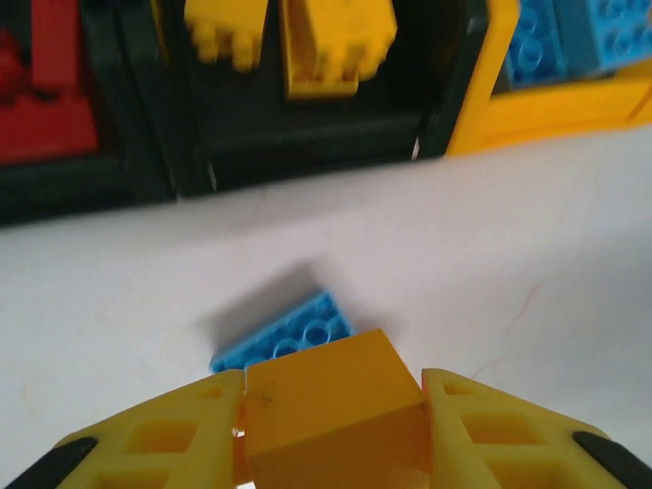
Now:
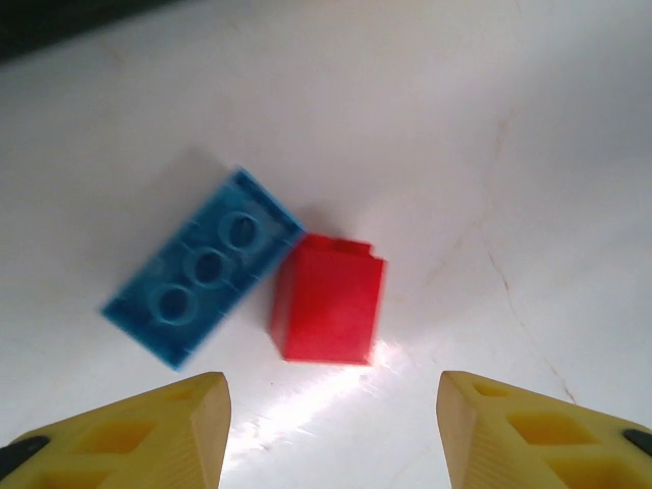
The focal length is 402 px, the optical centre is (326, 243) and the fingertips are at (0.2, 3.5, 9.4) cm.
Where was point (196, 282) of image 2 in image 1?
[274, 357]
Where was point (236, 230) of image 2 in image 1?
[312, 331]
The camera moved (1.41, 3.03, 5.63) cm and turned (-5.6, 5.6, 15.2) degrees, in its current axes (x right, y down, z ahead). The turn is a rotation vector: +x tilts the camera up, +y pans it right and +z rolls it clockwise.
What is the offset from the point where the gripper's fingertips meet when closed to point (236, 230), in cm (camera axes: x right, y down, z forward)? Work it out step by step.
Match in image 1: (312, 331)
Lens distortion: small
With the camera's turn undone = (312, 331) rotated by (5.6, -5.6, -15.2) degrees = (292, 297)
Disparity in y = 297 - 230 = 67 px
Pixels from centre = 297 - 243 = 54 px
Depth = (focal length · move down - pixels from centre · move ahead) / disparity = (402 · 3.03 - 54 · 5.63) / 67 = (1218.06 - 304.02) / 67 = 914.04 / 67 = 13.6 cm
Right of the camera = (x - centre x) · depth / focal length = (236 - 326) · 13.6 / 402 = -3.0 cm
Down from the camera = (y - centre y) · depth / focal length = (230 - 243) · 13.6 / 402 = -0.4 cm
From the fingertips = (right, down, depth) - fingertips = (-3.0, -0.4, 13.6) - (0.2, 3.5, 9.4) = (-3.2, -3.9, 4.2) cm
Between the fingers? no
